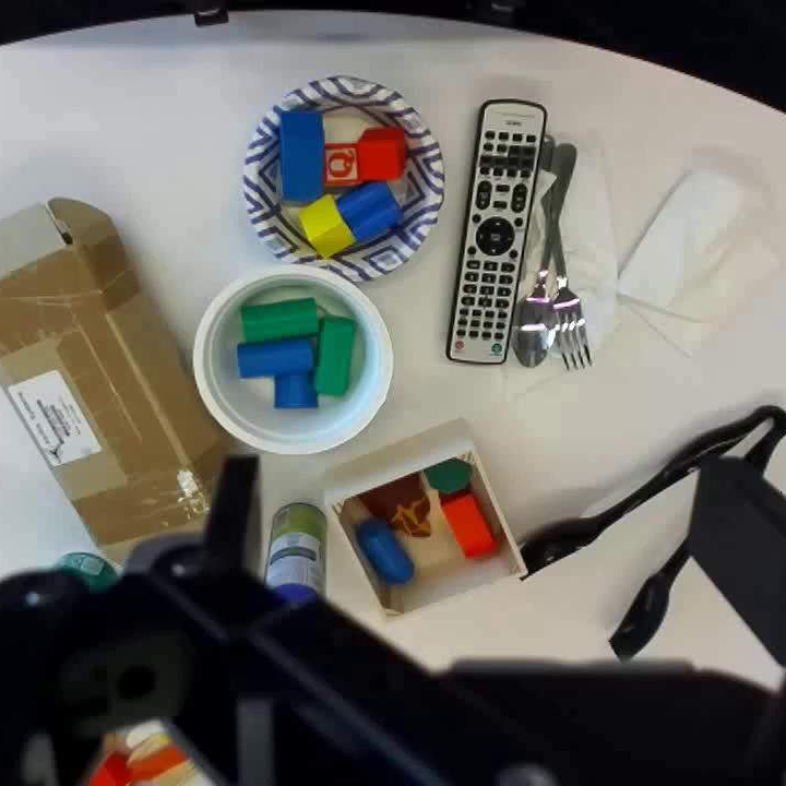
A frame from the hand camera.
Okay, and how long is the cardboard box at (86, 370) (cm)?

Approximately 27.2 cm.

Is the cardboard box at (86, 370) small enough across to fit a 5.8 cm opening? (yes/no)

No.

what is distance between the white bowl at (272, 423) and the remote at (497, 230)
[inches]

Approximately 9.4 in.

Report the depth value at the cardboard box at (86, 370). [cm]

Approximately 61.5 cm.

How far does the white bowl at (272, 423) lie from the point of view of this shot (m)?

Approximately 0.667 m.

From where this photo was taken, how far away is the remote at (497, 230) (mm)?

Approximately 640 mm.

